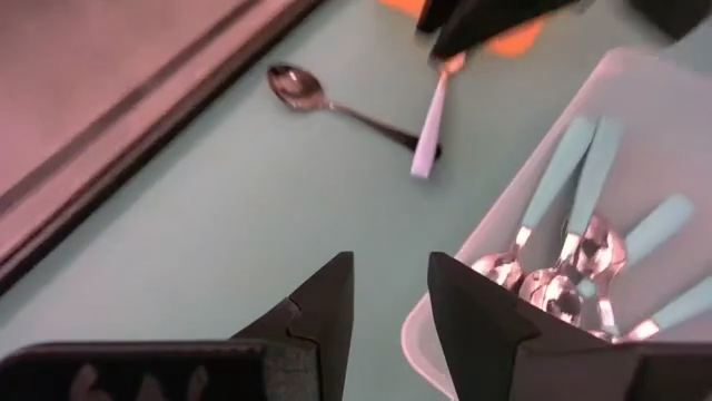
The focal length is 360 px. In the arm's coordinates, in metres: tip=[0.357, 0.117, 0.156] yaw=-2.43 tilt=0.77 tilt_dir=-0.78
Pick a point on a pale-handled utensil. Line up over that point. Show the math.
Pale-handled utensil: at (428, 128)
Where the gripper would land: (391, 323)
Error right in the picture: about 0.037 m
Error up in the picture: about 0.157 m
Picture right, in the arm's axes = (cos(yaw), sin(yaw)) = (cos(-2.43), sin(-2.43)) = (-0.757, -0.653)
Picture up, in the arm's axes = (-sin(yaw), cos(yaw)) = (0.653, -0.757)
Move = error right * picture right + error up * picture up = 0.037 * (-0.757, -0.653) + 0.157 * (0.653, -0.757) = (0.075, -0.143) m
Goal = tip + move = (0.357, 0.117) + (0.075, -0.143) = (0.432, -0.026) m
Length of the move = sqrt(0.075^2 + (-0.143)^2) = 0.161 m
Lined up before the move (within 0.02 m)? 0.161 >= 0.02, so no
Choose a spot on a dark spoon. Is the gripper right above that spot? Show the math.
Dark spoon: at (300, 89)
Where the gripper would land: (391, 323)
Error right in the picture: about -0.075 m
Error up in the picture: about 0.201 m
Picture right, in the arm's axes = (cos(yaw), sin(yaw)) = (cos(-2.43), sin(-2.43)) = (-0.757, -0.653)
Picture up, in the arm's axes = (-sin(yaw), cos(yaw)) = (0.653, -0.757)
Move = error right * picture right + error up * picture up = -0.075 * (-0.757, -0.653) + 0.201 * (0.653, -0.757) = (0.188, -0.103) m
Goal = tip + move = (0.357, 0.117) + (0.188, -0.103) = (0.545, 0.014) m
Length of the move = sqrt(0.188^2 + (-0.103)^2) = 0.214 m
Lined up (within 0.02 m)? 0.214 >= 0.02, so no
